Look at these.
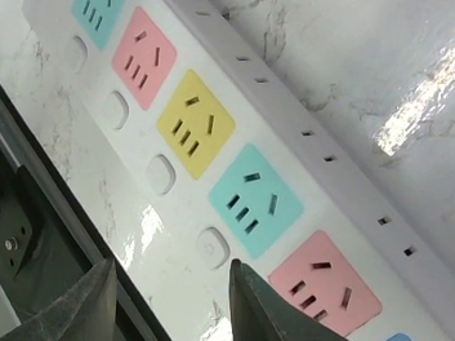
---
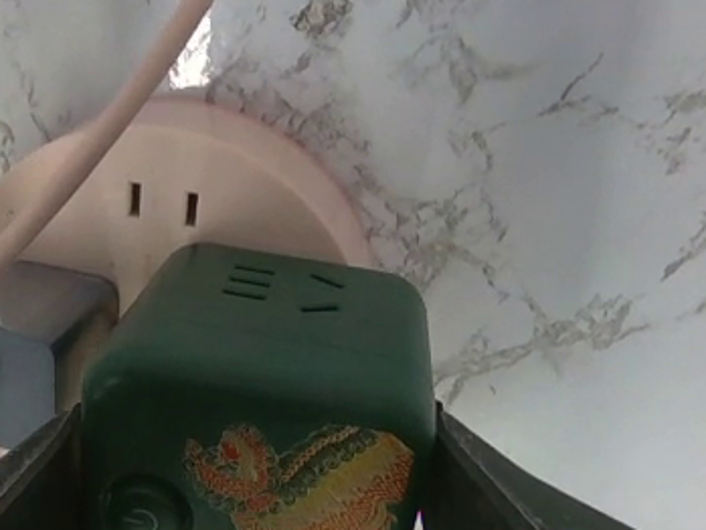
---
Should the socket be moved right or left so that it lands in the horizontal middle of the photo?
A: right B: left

A

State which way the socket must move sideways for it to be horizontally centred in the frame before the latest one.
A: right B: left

B

